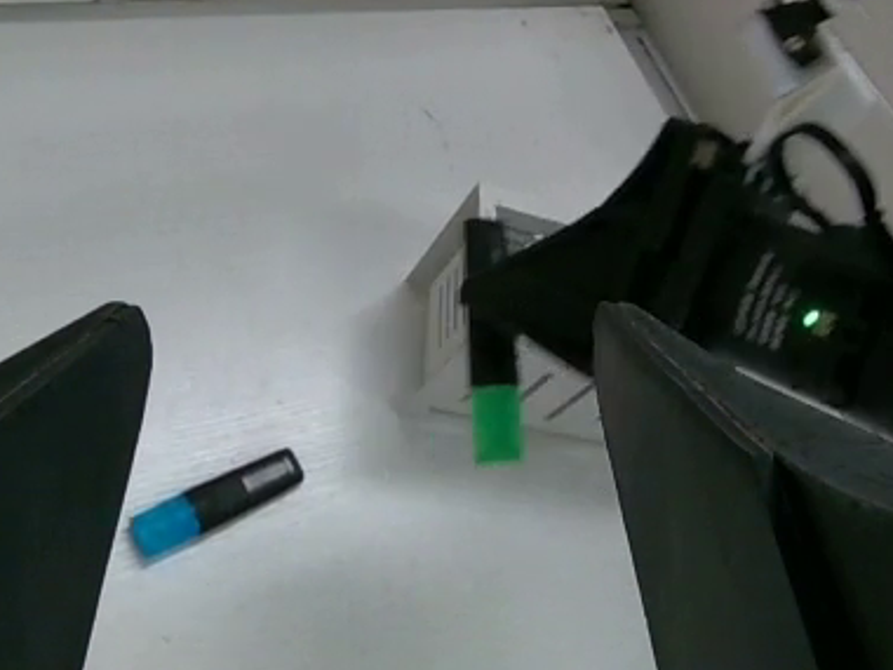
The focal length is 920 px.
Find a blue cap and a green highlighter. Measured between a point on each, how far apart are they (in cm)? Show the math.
Blue cap: pixel (170, 525), depth ≈ 51.4 cm
Green highlighter: pixel (494, 349), depth ≈ 39.3 cm
Offset in the image plane ≈ 20.6 cm
Depth offset = 51.4 − 39.3 = 12.1 cm
Distance = √(offset in the image plane² + depth offset²) = √(20.6² + 12.1²) = 23.9 cm
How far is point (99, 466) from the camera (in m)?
0.125
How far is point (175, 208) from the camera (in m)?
0.641
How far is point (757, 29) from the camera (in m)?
0.340
